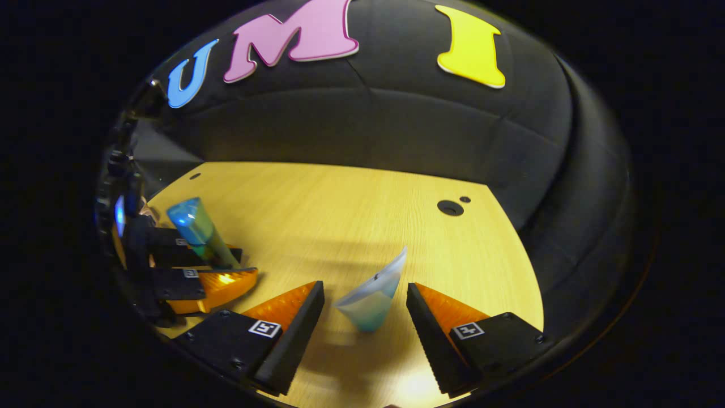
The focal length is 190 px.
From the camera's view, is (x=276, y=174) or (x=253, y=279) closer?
(x=253, y=279)

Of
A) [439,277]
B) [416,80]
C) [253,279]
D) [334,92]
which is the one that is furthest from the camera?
[334,92]

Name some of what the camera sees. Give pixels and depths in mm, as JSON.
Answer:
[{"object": "black padded cloth wall", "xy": [397, 130], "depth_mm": 365}, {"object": "light wooden tabletop", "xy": [340, 216], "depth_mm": 318}]

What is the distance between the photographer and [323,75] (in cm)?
27.8

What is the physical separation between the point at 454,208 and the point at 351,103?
1.086 feet

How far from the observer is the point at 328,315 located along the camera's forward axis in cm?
16.8

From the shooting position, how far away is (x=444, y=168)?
0.420 m

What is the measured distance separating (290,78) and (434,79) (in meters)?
0.310

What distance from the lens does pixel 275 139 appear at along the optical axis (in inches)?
16.64

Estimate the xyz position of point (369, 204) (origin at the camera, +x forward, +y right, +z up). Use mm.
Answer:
(346, 10, 8)

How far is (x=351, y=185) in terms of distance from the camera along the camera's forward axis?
403 millimetres

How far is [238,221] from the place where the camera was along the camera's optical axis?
0.987 ft

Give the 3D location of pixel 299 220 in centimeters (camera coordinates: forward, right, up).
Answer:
(30.9, -11.4, -2.3)

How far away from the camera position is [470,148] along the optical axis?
1.180ft

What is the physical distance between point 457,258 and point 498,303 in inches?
4.14

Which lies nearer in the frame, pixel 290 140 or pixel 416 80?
pixel 416 80

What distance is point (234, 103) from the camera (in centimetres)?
32.4

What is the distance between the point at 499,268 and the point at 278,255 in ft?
1.122
